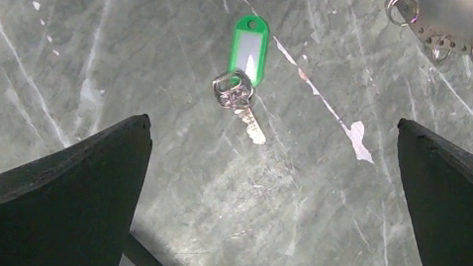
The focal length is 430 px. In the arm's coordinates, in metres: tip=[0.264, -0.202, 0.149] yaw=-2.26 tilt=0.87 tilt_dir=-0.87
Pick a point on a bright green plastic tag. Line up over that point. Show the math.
Bright green plastic tag: pixel (251, 33)
Spot straight below the gripper: (238, 94)
Gap right in the picture ≈ 0.009 m
Gap up in the picture ≈ 0.040 m
Picture right, in the arm's axes = (cos(yaw), sin(yaw)) = (cos(-2.26), sin(-2.26)) = (-0.636, -0.772)
Picture up, in the arm's axes = (-sin(yaw), cos(yaw)) = (0.772, -0.636)
Move = gap right × picture right + gap up × picture up = 0.009 × (-0.636, -0.772) + 0.040 × (0.772, -0.636) = (0.025, -0.032) m
Goal = tip + move = (0.264, -0.202) + (0.025, -0.032) = (0.289, -0.234) m
Distance to move = √(0.025² + (-0.032)²) = 0.041 m
Lined up already (within 0.02 m)? 0.041 ≥ 0.02, so no
